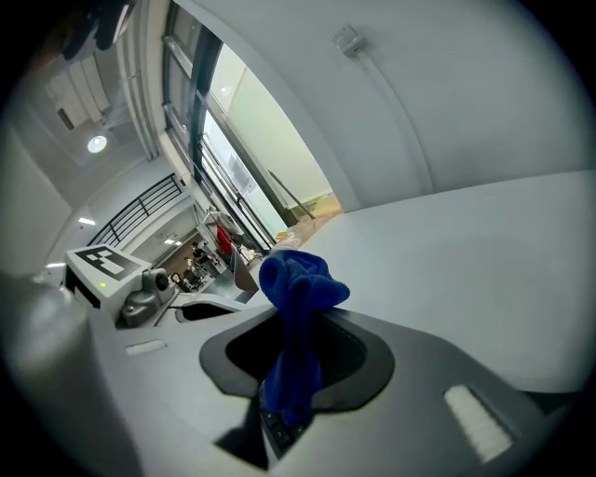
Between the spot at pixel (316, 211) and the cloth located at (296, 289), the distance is 126 centimeters.
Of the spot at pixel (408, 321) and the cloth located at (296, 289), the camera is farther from the spot at pixel (408, 321).
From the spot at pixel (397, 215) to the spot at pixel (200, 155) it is 306 centimeters.
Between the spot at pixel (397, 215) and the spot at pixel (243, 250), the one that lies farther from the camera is the spot at pixel (243, 250).
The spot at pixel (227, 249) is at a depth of 258 centimeters.
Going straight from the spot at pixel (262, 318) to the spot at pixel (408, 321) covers 16 centimeters.
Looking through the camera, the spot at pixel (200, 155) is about 206 centimeters away.
